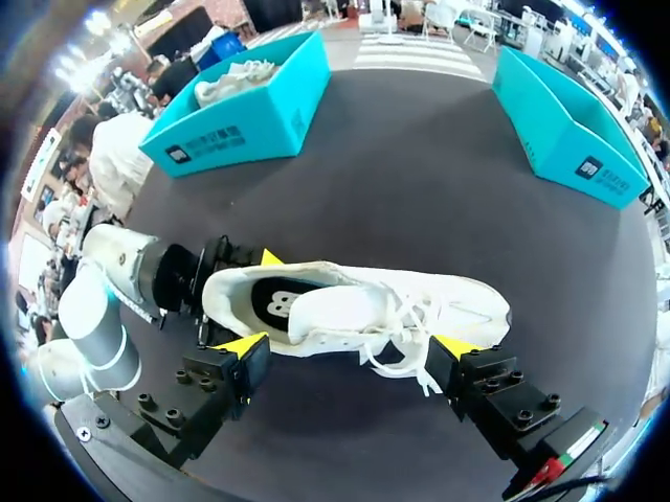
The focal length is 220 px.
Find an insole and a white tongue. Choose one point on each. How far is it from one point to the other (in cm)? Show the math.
Insole: at (273, 293), depth ≈ 22.1 cm
White tongue: at (336, 307), depth ≈ 14.8 cm
Difference in the image plane ≈ 7.1 cm
Depth difference = 22.1 - 14.8 = 7.3 cm
Straight-line distance = √(difference in the image plane² + depth difference²) = √(7.1² + 7.3²) = 10.2 cm
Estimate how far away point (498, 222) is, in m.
0.250
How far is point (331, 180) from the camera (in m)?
0.304
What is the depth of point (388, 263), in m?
0.257
